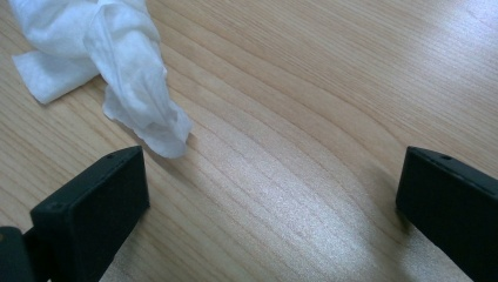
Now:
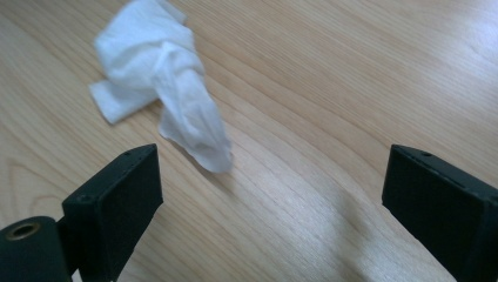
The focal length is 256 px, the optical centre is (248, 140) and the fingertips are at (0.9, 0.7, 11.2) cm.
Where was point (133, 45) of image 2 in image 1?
out of view
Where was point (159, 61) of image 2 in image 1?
[92, 17]
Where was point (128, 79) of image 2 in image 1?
[54, 42]
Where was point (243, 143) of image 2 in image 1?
[208, 123]
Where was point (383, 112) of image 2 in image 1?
[374, 83]
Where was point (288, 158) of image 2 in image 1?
[263, 139]
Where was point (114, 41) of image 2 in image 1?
out of view
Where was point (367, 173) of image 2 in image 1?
[357, 154]
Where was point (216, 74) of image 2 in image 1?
[177, 44]
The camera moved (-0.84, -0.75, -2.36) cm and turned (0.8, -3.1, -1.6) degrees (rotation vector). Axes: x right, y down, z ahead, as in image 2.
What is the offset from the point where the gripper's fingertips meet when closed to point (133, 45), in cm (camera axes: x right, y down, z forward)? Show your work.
Same point in image 1: out of view, so can't triangulate
Depth by eye ≈ 12.1 cm
Right of the camera = (x − centre x) × depth / focal length = (133 − 248) × 12.1 / 256 = -5.4 cm
Down from the camera = (y − centre y) × depth / focal length = (45 − 140) × 12.1 / 256 = -4.5 cm
Offset = (right, down, depth) − fingertips = (-5.4, -4.5, 12.1) − (0.9, 0.7, 11.2) = (-6.3, -5.2, 0.9) cm
Between the fingers? no
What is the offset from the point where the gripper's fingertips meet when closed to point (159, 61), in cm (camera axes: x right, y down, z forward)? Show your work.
Same point in image 1: (92, 17)
Lens distortion: small
With the camera's turn undone = (92, 17) rotated by (-0.8, 3.1, 1.6) degrees = (115, 21)
Shift in x = 115 − 159 = -44 px
Pixels from centre = 115 − 248 = -133 px
Depth = (focal length × move right − pixels from centre × move ahead) / shift = (256 × (-0.84) − (-133) × (-2.36)) / (-44) = (-215.04 − 313.88) / (-44) = -528.92 / (-44) = 12.0 cm
Right of the camera = (x − centre x) × depth / focal length = (159 − 248) × 12.0 / 256 = -4.2 cm
Down from the camera = (y − centre y) × depth / focal length = (61 − 140) × 12.0 / 256 = -3.7 cm
Offset = (right, down, depth) − fingertips = (-4.2, -3.7, 12.0) − (0.9, 0.7, 11.2) = (-5.1, -4.4, 0.8) cm
Between the fingers? no
